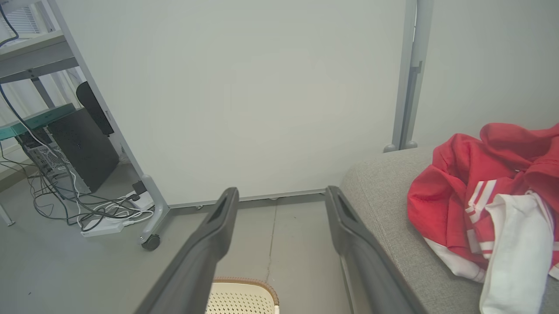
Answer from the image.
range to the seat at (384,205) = 36.2 centimeters
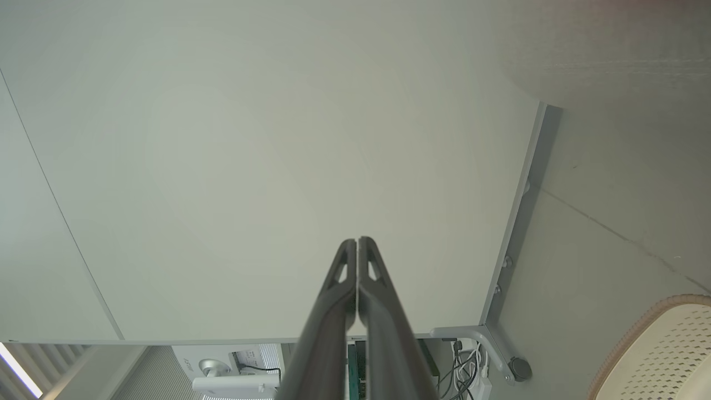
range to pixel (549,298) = 69.5 centimeters
